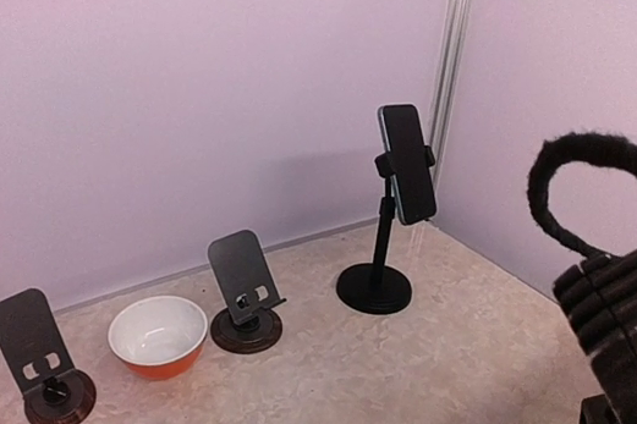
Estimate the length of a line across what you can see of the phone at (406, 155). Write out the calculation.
Real size ~ 14.3 cm
Edge pixels: (396, 105), (419, 220)
Size in pixels = sqrt((419 - 396)**2 + (220 - 105)**2) = 117 px
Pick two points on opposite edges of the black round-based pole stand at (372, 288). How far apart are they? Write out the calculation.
Real size ~ 11.0 cm
Edge pixels: (338, 282), (411, 296)
Size in pixels = sqrt((411 - 338)**2 + (296 - 282)**2) = 74 px
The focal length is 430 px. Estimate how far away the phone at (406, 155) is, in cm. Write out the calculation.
Depth = focal length * real size / size in pixels = 430 * 14.3 / 117 = 52.6 cm
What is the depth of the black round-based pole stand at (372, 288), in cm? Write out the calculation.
Depth = focal length * real size / size in pixels = 430 * 11.0 / 74 = 63.9 cm
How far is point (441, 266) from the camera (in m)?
0.735
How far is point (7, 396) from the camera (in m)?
0.374
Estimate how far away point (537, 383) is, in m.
0.521
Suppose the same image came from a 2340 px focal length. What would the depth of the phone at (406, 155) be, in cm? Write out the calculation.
Depth = focal length * real size / size in pixels = 2340 * 14.3 / 117 = 286.0 cm
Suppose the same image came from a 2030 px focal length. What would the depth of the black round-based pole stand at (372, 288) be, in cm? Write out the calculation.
Depth = focal length * real size / size in pixels = 2030 * 11.0 / 74 = 301.8 cm
